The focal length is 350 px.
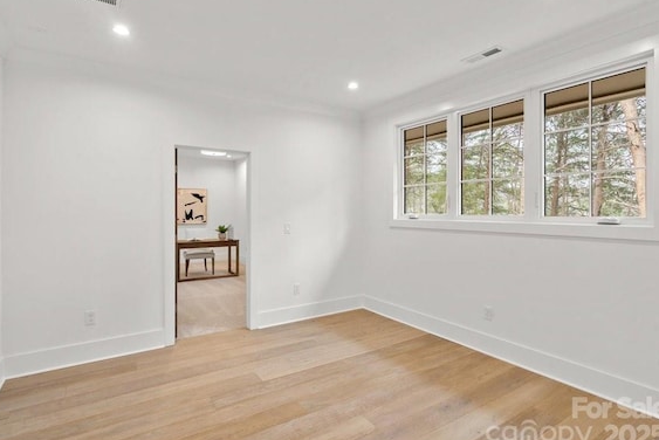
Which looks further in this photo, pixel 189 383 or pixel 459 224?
pixel 459 224

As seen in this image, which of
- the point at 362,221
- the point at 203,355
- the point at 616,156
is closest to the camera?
the point at 616,156

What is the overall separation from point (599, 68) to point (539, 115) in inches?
19.4

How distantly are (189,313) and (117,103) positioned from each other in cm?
260

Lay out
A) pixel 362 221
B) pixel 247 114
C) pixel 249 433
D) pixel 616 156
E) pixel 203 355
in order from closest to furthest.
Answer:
pixel 249 433
pixel 616 156
pixel 203 355
pixel 247 114
pixel 362 221

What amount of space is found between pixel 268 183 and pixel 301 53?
152 cm

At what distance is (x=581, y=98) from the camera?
2.78 m

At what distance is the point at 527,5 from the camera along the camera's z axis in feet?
7.34

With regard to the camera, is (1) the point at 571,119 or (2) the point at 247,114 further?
(2) the point at 247,114

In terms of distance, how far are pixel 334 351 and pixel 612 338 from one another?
6.91ft

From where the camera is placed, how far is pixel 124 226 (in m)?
3.15

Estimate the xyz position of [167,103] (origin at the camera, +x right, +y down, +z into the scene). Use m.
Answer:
(-1.57, -1.13, 3.35)

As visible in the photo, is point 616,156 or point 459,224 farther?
point 459,224

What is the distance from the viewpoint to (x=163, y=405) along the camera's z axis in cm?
234

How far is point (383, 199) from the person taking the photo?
4.39 metres

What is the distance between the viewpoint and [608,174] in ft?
8.66

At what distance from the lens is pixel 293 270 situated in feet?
13.6

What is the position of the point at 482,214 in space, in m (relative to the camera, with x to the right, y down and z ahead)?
(1.48, -0.05, 3.45)

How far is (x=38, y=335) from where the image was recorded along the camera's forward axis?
9.20 ft

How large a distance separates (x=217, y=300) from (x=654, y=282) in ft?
15.4

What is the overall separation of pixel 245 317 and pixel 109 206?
1.99m

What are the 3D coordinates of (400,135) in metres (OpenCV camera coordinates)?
(0.86, -1.03, 4.28)

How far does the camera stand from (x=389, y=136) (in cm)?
430
